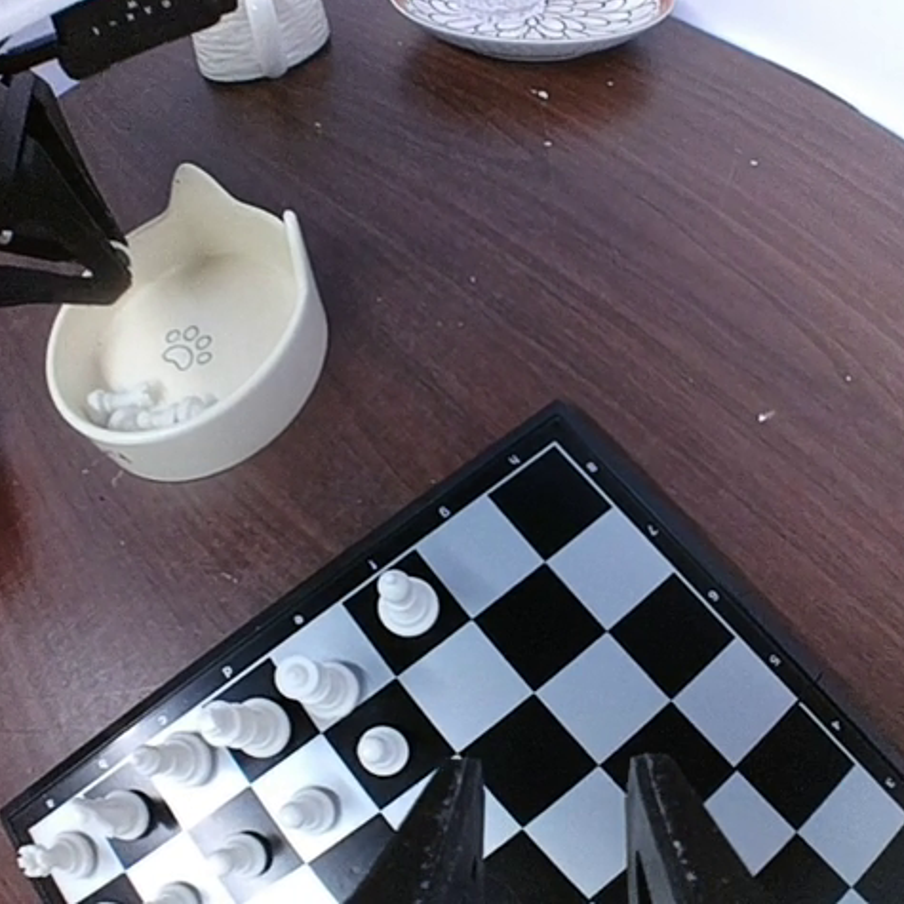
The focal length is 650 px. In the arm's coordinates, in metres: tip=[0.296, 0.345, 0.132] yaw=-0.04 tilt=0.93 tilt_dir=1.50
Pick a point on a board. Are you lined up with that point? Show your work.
Board: pixel (598, 638)
Spot straight below the gripper: (544, 782)
Offset right in the image ≈ 0.017 m
Offset up in the image ≈ 0.048 m
Image right, in the arm's axes = (cos(yaw), sin(yaw)) = (cos(-0.04), sin(-0.04)) = (0.999, -0.040)
Image up, in the arm's axes = (-sin(yaw), cos(yaw)) = (0.040, 0.999)
Move = offset right × image right + offset up × image up = 0.017 × (0.999, -0.040) + 0.048 × (0.040, 0.999) = (0.019, 0.047) m
Goal = tip + move = (0.296, 0.345) + (0.019, 0.047) = (0.315, 0.392) m
Distance to move = √(0.019² + 0.047²) = 0.051 m
Lined up (within 0.02 m)? 0.051 ≥ 0.02, so no
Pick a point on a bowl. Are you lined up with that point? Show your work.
Bowl: pixel (217, 322)
Spot straight below the gripper: (544, 782)
Offset right in the image ≈ -0.147 m
Offset up in the image ≈ 0.181 m
Image right, in the arm's axes = (cos(yaw), sin(yaw)) = (cos(-0.04), sin(-0.04)) = (0.999, -0.040)
Image up, in the arm's axes = (-sin(yaw), cos(yaw)) = (0.040, 0.999)
Move = offset right × image right + offset up × image up = -0.147 × (0.999, -0.040) + 0.181 × (0.040, 0.999) = (-0.140, 0.187) m
Goal = tip + move = (0.296, 0.345) + (-0.140, 0.187) = (0.156, 0.532) m
Distance to move = √((-0.140)² + 0.187²) = 0.234 m
Lined up (within 0.02 m)? 0.234 ≥ 0.02, so no
